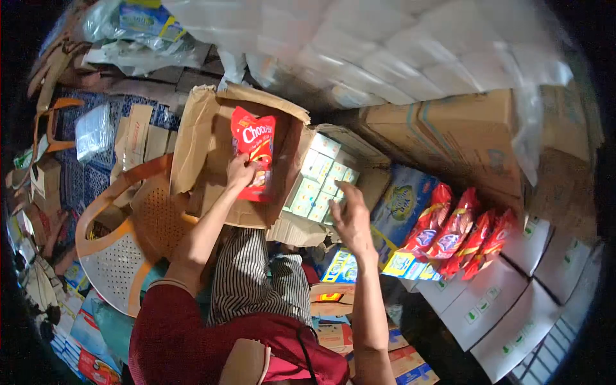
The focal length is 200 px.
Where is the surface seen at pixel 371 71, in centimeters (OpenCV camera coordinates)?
(12.6, -24.1, 32.5)

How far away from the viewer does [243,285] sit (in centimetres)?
45.9

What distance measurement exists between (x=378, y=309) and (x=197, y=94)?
2.055ft

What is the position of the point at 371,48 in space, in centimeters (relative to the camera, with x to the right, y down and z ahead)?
(10.8, -24.8, 26.0)

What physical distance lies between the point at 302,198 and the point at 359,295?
474 mm

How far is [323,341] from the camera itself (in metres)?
1.08

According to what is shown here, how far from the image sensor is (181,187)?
52.1cm

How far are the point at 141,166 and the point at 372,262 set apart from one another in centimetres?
92.4

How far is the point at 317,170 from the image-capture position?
0.81 m

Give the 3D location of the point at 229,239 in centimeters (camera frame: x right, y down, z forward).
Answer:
(-24.0, 14.1, 56.2)

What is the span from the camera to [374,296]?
0.30 meters

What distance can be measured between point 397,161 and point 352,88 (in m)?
0.36

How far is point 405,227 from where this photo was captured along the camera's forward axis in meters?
0.61

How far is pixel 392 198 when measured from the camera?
702mm

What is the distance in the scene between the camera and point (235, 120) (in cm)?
46.3

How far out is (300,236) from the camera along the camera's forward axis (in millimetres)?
782

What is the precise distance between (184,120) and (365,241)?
0.51 metres
